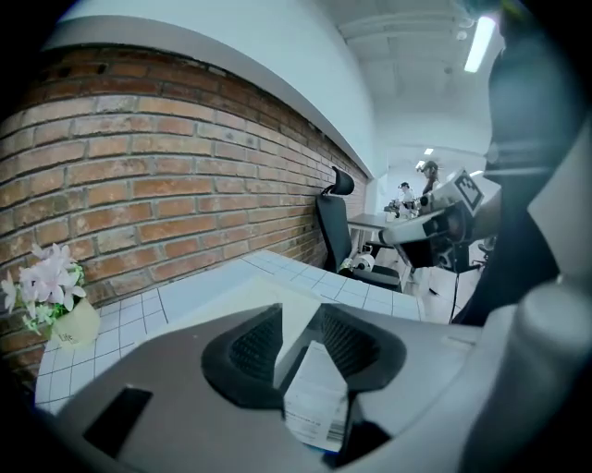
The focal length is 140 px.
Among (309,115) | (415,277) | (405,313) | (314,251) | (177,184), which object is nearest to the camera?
(405,313)

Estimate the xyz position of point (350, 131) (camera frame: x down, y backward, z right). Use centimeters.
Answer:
(-83.6, -92.0, 41.5)

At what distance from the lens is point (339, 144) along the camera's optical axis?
963 mm

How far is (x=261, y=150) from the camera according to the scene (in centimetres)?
51.2

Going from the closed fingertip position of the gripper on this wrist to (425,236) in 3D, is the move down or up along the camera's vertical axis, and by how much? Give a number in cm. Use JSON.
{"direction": "up", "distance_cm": 5.2}

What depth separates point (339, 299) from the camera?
0.315 metres

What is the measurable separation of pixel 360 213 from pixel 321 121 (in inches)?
70.68

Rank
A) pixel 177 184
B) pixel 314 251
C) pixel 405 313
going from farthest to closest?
1. pixel 314 251
2. pixel 177 184
3. pixel 405 313

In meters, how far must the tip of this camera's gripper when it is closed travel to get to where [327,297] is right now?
0.247

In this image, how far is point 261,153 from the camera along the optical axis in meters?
0.518

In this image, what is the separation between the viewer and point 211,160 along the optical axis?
1.212 ft

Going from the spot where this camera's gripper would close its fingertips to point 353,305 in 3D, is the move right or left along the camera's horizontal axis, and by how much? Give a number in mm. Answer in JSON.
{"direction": "right", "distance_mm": 122}

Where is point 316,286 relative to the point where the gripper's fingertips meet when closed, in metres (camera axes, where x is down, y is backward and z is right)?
(0.088, -0.263, 0.045)

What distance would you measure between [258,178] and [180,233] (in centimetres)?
35.1

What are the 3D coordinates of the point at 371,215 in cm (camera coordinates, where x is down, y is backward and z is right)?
(-32.8, -205.8, 116.8)

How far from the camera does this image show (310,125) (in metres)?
0.732

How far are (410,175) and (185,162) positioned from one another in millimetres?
4145

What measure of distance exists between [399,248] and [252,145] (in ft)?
1.902

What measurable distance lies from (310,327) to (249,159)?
1.867 ft

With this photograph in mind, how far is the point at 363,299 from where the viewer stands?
0.309m

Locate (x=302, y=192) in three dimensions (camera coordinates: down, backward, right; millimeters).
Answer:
(-257, -798, 24)

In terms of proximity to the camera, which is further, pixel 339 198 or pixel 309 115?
pixel 339 198

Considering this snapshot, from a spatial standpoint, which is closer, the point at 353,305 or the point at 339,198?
the point at 353,305

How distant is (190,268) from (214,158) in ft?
1.185

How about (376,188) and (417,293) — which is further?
(376,188)

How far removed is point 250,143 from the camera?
0.466 meters

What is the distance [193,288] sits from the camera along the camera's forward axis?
1.078 feet
